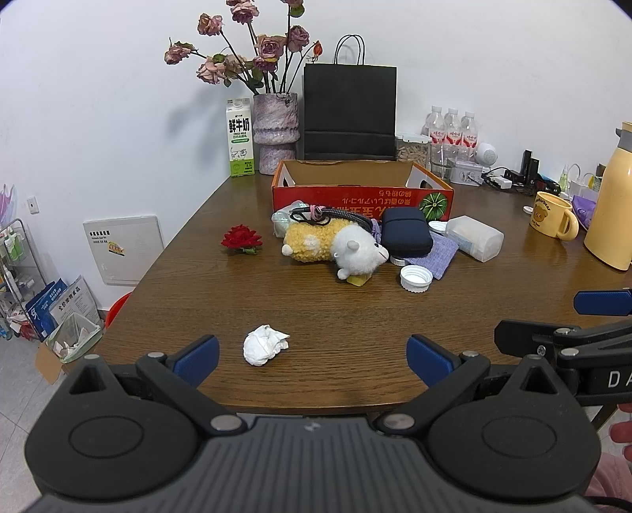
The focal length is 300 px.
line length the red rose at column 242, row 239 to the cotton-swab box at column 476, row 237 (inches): 14
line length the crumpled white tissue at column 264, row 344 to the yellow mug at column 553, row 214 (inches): 25
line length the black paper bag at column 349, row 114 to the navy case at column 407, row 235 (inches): 20
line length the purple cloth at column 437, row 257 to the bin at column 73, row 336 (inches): 52
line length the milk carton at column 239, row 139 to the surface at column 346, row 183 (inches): 14
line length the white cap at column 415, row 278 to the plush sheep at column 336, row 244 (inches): 4
